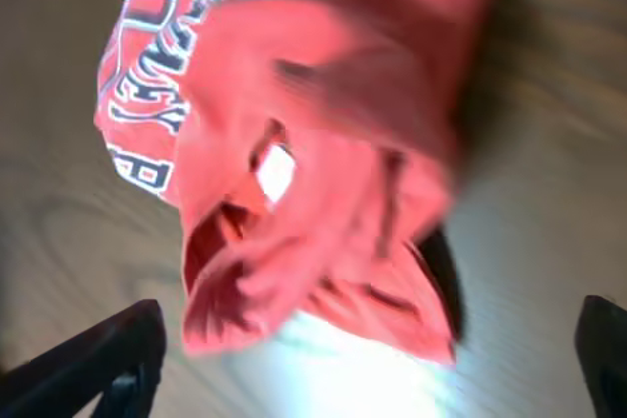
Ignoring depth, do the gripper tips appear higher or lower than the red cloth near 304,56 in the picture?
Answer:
The gripper tips are lower in the picture.
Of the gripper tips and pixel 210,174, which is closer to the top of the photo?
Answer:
Pixel 210,174 is nearer the top of the photo than the gripper tips.
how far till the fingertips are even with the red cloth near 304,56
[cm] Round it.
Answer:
About 11 cm, forward only.
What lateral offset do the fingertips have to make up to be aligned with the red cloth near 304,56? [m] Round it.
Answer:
Roughly 0.03 m left for the red cloth near 304,56.
